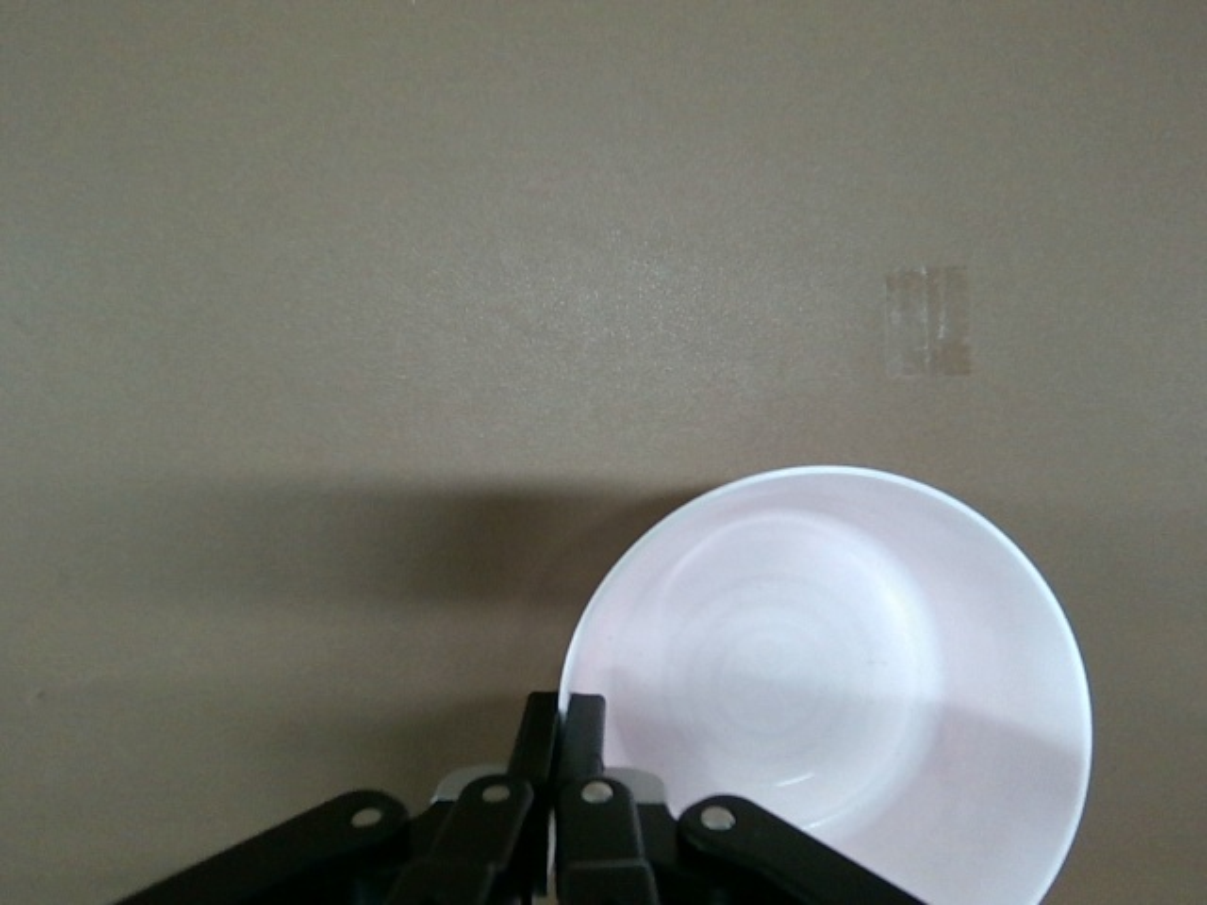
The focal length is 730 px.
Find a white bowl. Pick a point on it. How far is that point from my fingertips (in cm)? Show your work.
Where the fingertips would meet: at (563, 737), depth ≈ 16.4 cm
White bowl: at (823, 645), depth ≈ 18.9 cm
Ahead = object depth - fingertip depth = 18.9 - 16.4 = 2.5 cm
Right of the fingertips ≈ 6.6 cm
Down from the fingertips ≈ -1.4 cm
Straight-line distance = √(ahead² + right² + down²) = √(2.5² + 6.6² + (-1.4)²) = 7.2 cm
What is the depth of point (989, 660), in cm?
16.8
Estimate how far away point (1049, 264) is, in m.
0.194
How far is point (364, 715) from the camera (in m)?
0.192
